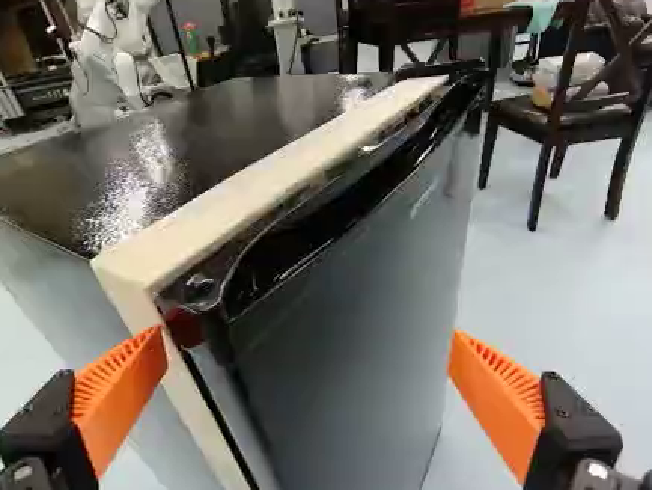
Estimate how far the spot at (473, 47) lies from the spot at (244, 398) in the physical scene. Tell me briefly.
That's roughly 3919 mm.
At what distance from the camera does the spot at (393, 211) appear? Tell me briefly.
Around 264 mm.
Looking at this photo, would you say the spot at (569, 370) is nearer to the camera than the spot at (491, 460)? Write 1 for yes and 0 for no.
0
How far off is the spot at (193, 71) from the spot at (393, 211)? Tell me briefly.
Roughly 2318 mm.
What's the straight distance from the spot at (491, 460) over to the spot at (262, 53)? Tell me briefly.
About 2418 mm, straight-line.
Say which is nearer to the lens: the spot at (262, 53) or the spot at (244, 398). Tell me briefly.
It's the spot at (244, 398).
